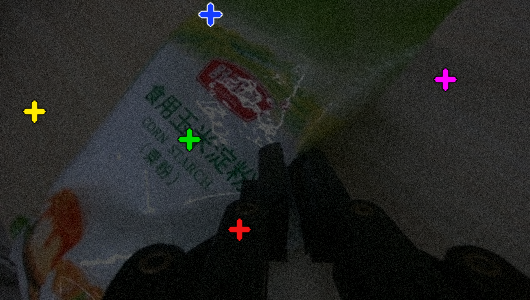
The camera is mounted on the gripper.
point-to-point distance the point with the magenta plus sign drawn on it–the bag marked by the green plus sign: 11.7 centimetres
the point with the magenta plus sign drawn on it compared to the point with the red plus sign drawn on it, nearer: The point with the red plus sign drawn on it
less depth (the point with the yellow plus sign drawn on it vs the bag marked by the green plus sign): The bag marked by the green plus sign
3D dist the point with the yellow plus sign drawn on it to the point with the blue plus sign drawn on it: 16.9 centimetres
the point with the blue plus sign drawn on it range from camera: 14.6 centimetres
